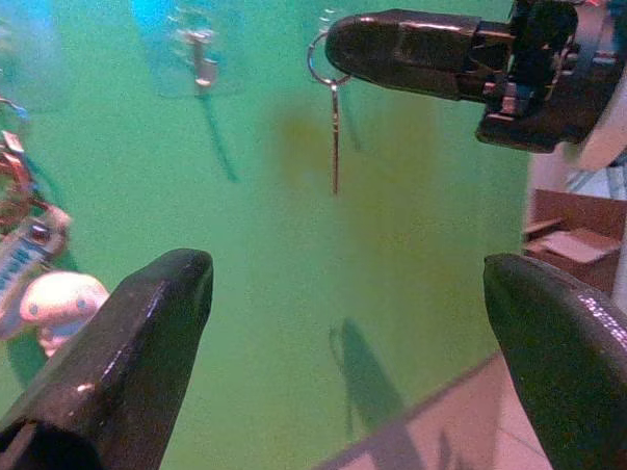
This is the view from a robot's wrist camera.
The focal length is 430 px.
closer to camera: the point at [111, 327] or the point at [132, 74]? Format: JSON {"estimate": "point at [111, 327]"}
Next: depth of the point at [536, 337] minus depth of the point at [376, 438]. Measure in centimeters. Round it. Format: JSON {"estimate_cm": -31}
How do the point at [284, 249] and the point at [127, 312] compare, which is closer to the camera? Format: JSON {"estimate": "point at [127, 312]"}
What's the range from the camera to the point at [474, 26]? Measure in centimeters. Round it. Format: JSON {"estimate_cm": 16}
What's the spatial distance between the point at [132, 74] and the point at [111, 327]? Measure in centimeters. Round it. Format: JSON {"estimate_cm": 17}
